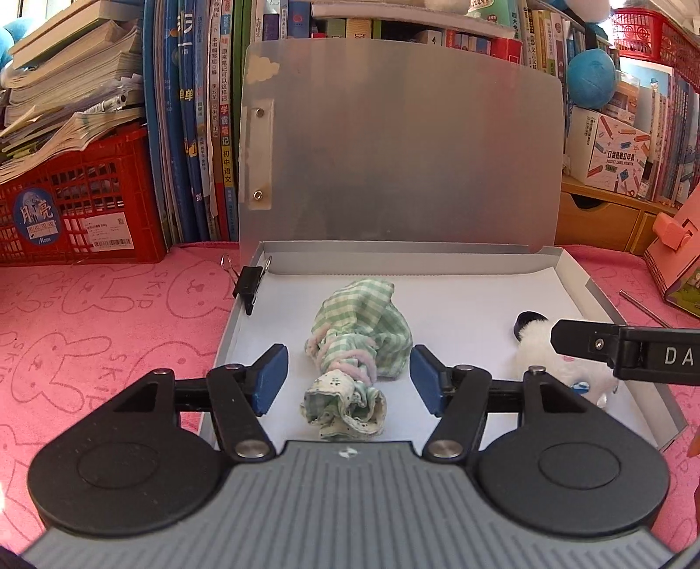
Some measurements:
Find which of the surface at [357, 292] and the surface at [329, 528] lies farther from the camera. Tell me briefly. Farther: the surface at [357, 292]
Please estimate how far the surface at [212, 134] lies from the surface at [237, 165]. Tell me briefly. About 4.0 cm apart.
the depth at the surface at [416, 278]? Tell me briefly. About 28.7 cm from the camera.
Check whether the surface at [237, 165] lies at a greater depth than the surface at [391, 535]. yep
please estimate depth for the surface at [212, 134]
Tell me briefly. 26.5 cm from the camera.
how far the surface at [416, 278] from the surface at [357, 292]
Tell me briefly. Looks like 11.5 cm.
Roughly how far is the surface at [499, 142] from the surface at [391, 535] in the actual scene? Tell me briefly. Straight line: 32.1 cm.
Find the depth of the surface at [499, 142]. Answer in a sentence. That's 27.5 cm.
